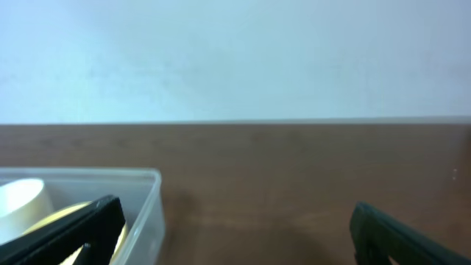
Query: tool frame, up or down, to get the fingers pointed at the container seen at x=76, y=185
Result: Down.
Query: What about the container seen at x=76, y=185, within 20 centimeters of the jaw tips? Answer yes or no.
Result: No.
